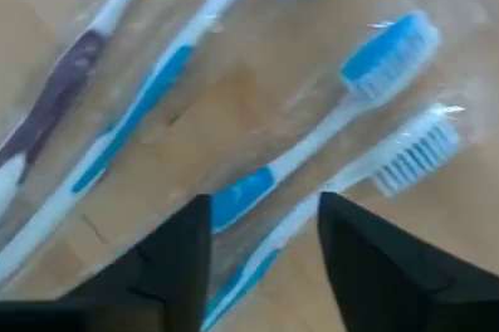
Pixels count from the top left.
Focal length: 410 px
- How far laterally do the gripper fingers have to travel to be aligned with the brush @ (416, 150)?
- Right 0.043 m
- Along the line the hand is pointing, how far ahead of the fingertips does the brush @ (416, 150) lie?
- About 0.017 m
